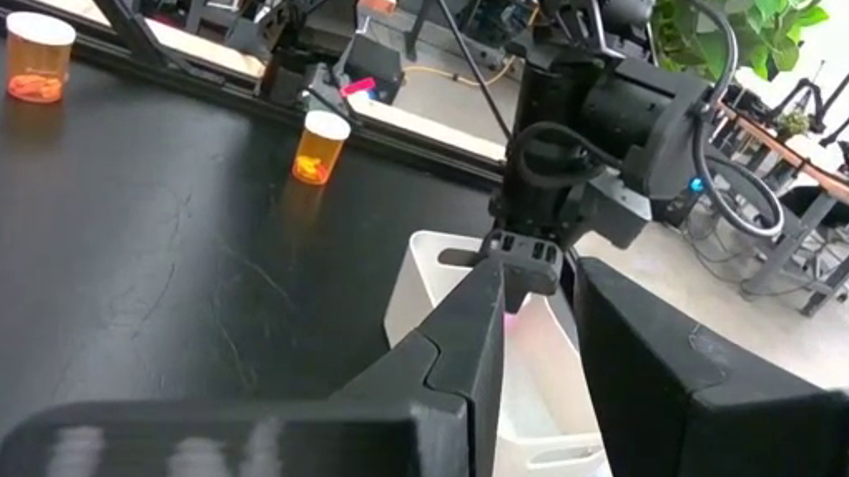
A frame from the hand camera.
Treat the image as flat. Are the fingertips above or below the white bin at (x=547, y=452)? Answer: above
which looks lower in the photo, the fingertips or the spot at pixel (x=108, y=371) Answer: the spot at pixel (x=108, y=371)
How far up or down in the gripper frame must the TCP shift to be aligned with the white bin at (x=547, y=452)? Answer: down 8.0 in
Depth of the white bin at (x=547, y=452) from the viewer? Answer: 12.7 in
